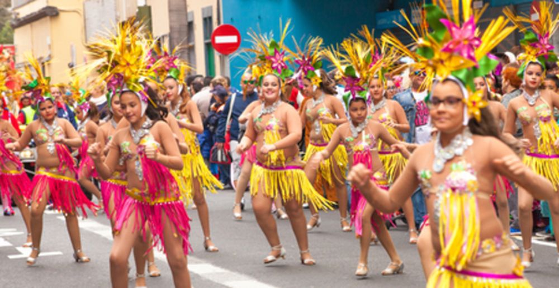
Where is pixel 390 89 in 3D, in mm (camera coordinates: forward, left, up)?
(13062, -1546, 756)

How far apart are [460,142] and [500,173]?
253 millimetres

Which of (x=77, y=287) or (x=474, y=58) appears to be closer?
(x=474, y=58)

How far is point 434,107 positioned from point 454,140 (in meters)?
0.20

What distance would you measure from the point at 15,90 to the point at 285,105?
457 cm

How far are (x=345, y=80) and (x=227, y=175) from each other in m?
8.56

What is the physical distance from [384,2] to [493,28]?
60.1 ft

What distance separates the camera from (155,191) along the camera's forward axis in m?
6.84

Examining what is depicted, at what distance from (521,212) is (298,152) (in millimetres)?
2257

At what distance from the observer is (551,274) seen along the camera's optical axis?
8102 mm

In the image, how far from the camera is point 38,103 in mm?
10305

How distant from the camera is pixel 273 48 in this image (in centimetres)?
1015

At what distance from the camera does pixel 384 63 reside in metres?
9.72

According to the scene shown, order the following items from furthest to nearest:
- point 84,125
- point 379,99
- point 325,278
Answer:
point 84,125 > point 379,99 > point 325,278

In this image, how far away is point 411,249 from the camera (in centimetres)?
978

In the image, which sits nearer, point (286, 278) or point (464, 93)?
point (464, 93)

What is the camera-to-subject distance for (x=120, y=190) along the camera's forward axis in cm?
805

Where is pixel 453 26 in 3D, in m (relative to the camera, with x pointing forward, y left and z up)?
(4.71, -0.87, 0.59)

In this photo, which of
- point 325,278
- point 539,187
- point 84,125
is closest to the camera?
point 539,187

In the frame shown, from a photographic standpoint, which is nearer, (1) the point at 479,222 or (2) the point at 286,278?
(1) the point at 479,222

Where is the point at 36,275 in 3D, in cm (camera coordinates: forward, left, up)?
(914, 237, -128)

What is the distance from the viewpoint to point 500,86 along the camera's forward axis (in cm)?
1160

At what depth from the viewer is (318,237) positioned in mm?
10953
